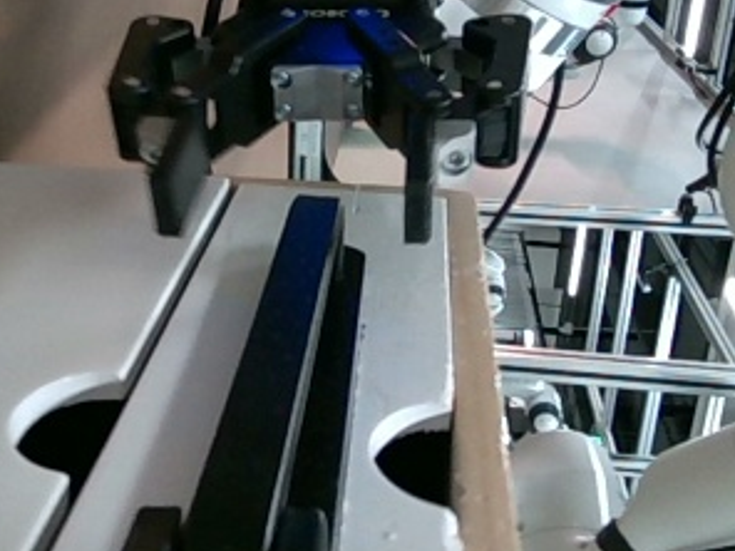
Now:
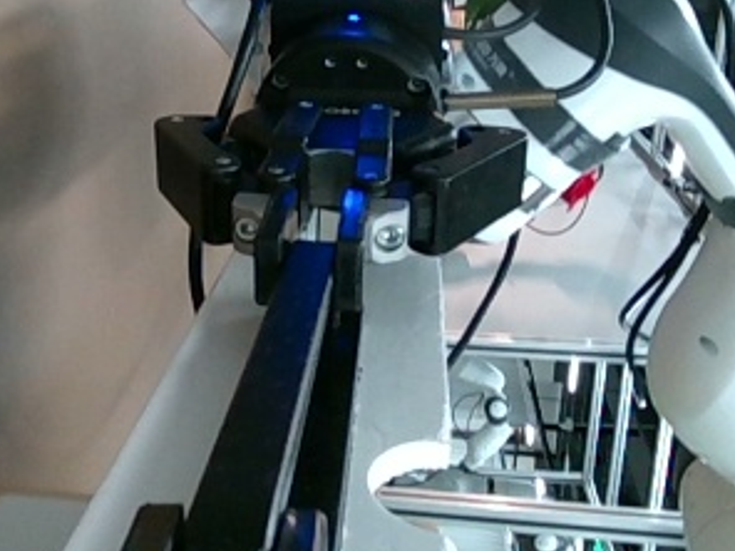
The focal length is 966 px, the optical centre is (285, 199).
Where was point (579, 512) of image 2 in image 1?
[576, 359]
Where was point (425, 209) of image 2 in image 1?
moved
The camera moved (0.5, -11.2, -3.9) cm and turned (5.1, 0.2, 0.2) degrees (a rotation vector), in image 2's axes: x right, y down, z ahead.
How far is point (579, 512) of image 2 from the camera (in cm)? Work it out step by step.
Match in image 1: (576, 359)
Lens distortion: small
With the camera's turn undone = (576, 359) rotated by (-5.1, -0.2, -0.2) degrees = (579, 448)
Disparity in y = 448 − 512 = -64 px
Pixels from centre = 448 − 199 = 249 px
Depth = (focal length × move down − pixels from centre × move ahead) ÷ disparity = (966 × (-11.2) − 249 × (-3.9)) ÷ (-64) = (-10819.2 − (-971.1)) ÷ (-64) = -9848.1 ÷ (-64) = 153.9 cm
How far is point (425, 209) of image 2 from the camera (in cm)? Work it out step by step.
Match in image 1: it moved, so can't triangulate
Depth ≈ 32.0 cm
